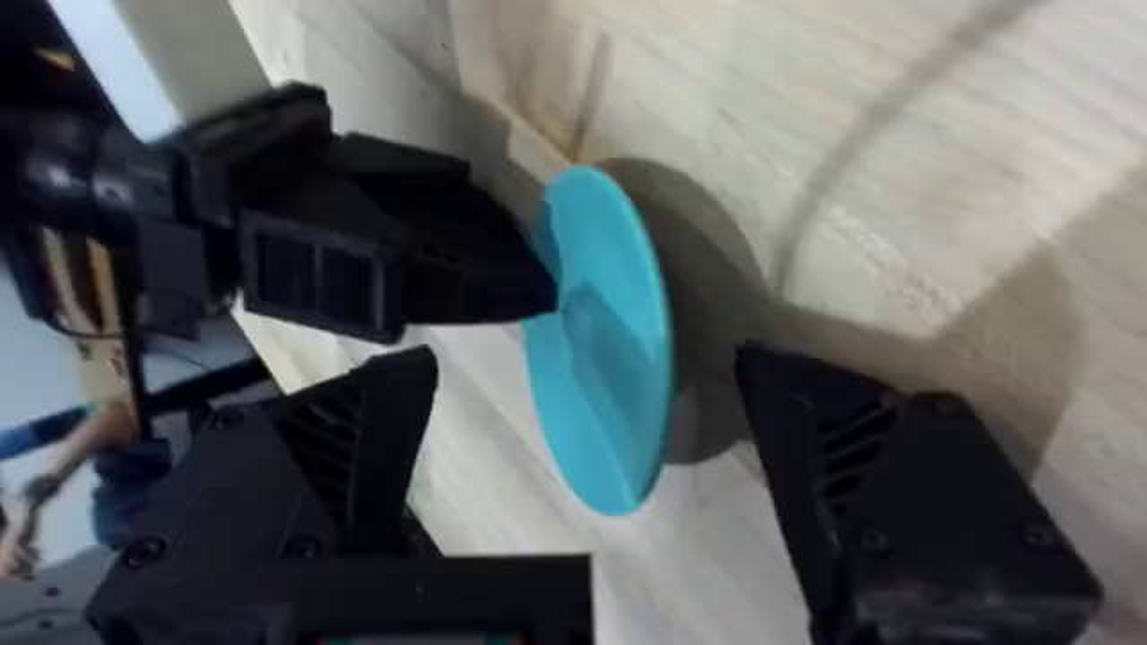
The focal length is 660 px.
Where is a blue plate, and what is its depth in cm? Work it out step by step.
Pixel: (599, 343)
Edge pixels: (599, 171), (599, 511)
Apparent size = 511 - 171 = 340 px
Actual size: about 11.0 cm
Depth = focal length * actual size / apparent size = 660 * 11.0 / 340 = 21.4 cm
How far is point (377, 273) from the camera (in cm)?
20.3
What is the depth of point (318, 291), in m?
0.208
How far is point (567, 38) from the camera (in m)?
0.220
